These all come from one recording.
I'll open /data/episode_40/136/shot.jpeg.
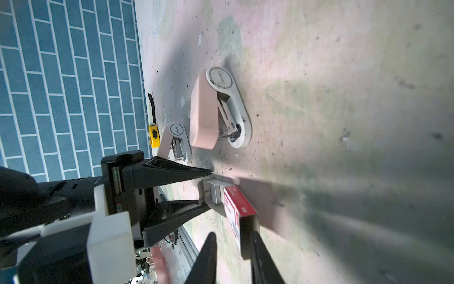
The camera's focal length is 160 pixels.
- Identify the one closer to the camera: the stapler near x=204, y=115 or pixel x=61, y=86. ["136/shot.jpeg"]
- The stapler near x=204, y=115
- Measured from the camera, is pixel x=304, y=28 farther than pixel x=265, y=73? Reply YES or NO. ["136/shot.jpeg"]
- NO
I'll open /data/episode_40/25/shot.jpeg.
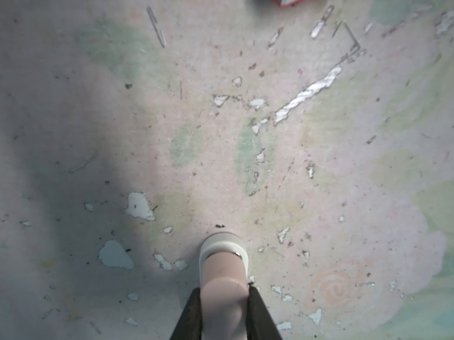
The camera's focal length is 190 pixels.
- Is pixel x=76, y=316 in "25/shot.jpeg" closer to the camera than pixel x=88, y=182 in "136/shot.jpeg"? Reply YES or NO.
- YES
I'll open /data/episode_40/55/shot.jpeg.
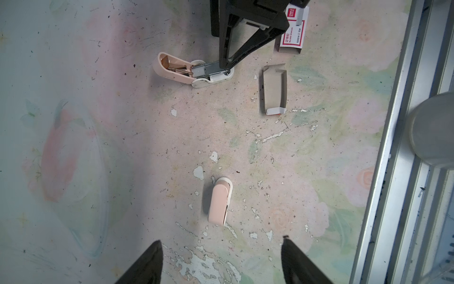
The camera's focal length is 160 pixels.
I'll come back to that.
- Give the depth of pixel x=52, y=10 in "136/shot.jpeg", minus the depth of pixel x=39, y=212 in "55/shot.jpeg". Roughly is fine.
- 9in
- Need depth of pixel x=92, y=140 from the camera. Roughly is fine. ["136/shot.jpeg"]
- 24in
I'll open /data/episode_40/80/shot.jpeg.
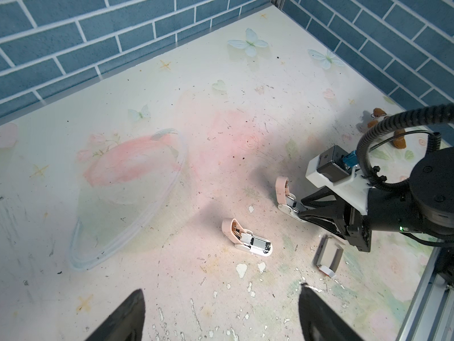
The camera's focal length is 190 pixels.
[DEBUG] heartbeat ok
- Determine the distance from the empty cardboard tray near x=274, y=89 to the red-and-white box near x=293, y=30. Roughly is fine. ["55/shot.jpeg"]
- 3in
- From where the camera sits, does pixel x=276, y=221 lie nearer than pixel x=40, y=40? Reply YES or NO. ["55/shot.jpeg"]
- YES
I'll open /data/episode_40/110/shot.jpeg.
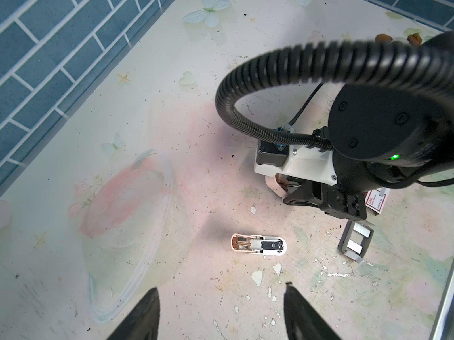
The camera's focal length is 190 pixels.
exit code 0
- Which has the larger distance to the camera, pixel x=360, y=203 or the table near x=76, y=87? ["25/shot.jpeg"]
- Pixel x=360, y=203
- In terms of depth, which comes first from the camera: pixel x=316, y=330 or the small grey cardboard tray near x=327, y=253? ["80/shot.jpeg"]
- Pixel x=316, y=330
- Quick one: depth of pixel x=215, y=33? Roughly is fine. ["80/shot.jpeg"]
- 22in
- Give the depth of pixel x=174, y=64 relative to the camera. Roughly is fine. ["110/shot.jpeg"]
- 17in
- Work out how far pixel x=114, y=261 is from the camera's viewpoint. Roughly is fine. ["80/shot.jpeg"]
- 11in
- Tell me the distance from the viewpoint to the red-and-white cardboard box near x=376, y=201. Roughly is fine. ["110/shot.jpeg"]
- 13in
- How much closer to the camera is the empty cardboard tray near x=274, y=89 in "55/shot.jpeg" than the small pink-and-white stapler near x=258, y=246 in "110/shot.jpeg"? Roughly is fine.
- 2in
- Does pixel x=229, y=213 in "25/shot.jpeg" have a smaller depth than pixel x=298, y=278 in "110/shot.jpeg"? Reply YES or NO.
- YES
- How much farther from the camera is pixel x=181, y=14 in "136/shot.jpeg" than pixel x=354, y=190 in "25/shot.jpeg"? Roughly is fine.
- 5in
